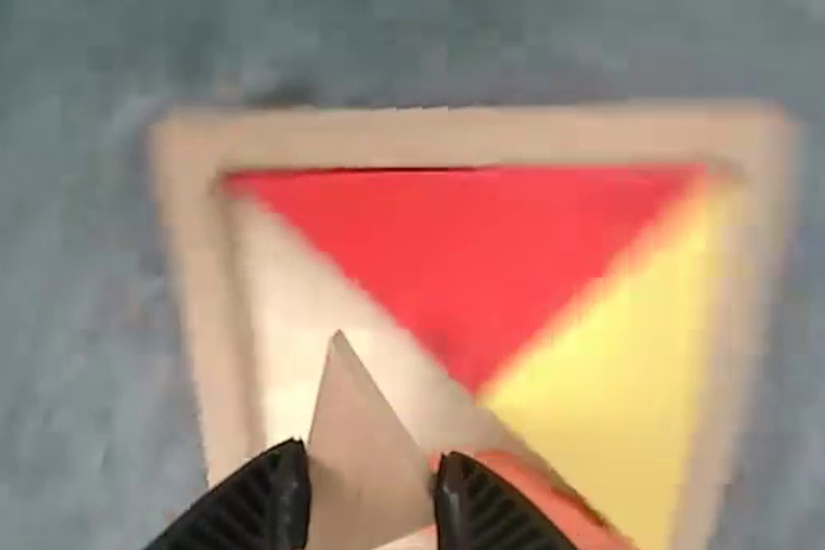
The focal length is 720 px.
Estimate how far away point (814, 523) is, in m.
0.191
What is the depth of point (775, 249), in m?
0.160
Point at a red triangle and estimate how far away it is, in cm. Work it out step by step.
Pixel: (469, 254)
Opposite edges: (462, 170), (465, 384)
Apparent span = sqrt((465 - 462)**2 + (384 - 170)**2) = 214 px
Real span ~ 4.6 cm
Depth = focal length * real span / apparent span = 720 * 4.6 / 214 = 15.5 cm
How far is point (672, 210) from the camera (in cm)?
14.6
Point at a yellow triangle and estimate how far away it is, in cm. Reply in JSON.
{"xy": [601, 394], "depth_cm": 16.2}
